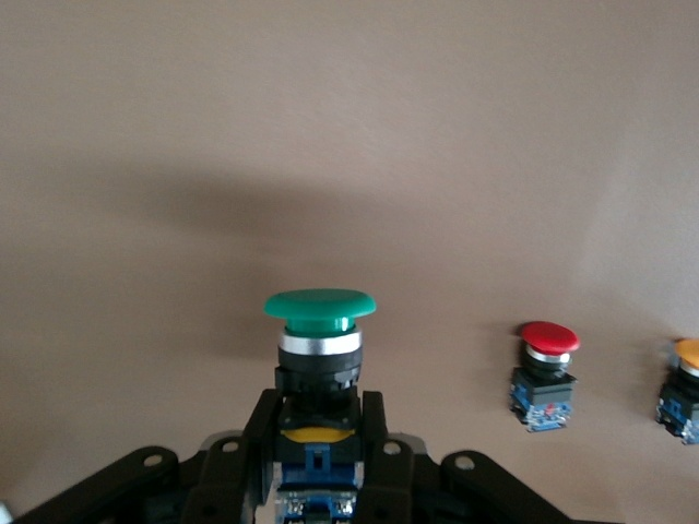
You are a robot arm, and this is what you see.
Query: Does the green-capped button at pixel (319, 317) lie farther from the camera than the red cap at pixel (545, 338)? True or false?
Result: false
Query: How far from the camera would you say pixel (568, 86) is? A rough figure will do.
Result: I'd say 0.28 m.
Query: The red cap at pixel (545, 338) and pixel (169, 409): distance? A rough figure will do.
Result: 0.28 m or so.
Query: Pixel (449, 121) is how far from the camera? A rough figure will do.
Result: About 0.28 m from the camera.
